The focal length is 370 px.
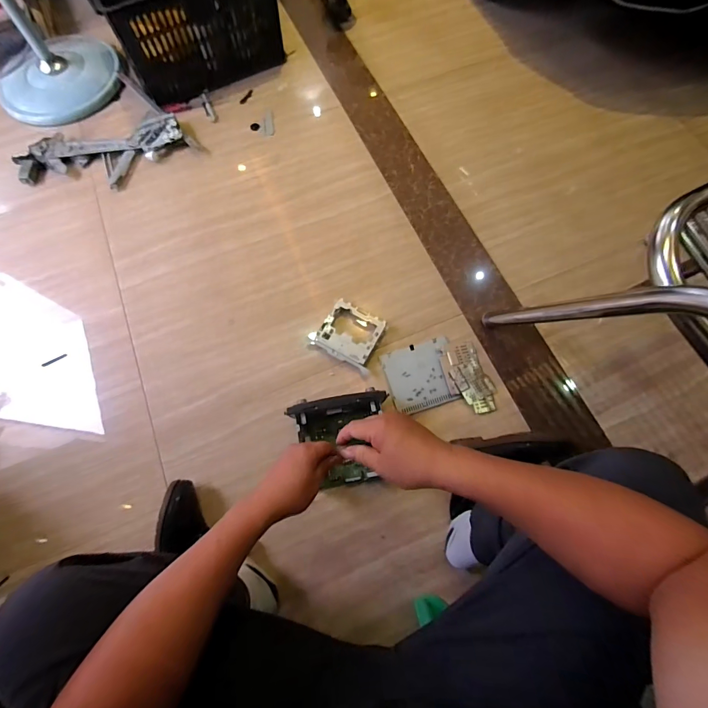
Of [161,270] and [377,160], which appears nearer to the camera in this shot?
[161,270]

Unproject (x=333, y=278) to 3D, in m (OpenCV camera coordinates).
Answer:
(-0.058, -0.205, 0.999)

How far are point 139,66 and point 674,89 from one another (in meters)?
1.778

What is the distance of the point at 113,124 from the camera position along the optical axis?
1.155 metres

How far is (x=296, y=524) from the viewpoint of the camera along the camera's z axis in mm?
813

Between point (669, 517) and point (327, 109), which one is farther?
point (327, 109)

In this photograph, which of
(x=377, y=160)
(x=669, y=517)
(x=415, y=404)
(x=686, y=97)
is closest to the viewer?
(x=669, y=517)

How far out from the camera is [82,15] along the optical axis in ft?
4.453

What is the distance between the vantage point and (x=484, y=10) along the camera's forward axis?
1.356 meters

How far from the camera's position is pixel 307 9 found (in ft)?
4.594

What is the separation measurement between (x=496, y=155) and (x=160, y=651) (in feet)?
4.309

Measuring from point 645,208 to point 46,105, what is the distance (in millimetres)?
1936

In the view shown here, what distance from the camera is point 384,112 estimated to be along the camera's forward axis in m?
1.171

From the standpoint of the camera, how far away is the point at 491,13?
136.0cm

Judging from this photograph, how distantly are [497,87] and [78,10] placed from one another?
1618 mm

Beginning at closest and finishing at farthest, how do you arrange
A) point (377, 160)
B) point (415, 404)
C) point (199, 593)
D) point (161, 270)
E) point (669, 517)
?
1. point (669, 517)
2. point (199, 593)
3. point (415, 404)
4. point (161, 270)
5. point (377, 160)

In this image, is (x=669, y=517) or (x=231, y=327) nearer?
(x=669, y=517)

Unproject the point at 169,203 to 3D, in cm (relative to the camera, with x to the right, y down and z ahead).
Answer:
(-54.8, -44.7, 107.2)

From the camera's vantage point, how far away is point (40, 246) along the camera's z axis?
1.037 m

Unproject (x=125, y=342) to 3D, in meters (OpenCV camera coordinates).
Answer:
(-0.583, -0.031, 0.936)

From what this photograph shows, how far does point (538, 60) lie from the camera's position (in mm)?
1340

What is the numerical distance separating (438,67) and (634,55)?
62.7cm

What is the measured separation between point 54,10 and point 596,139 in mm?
2080
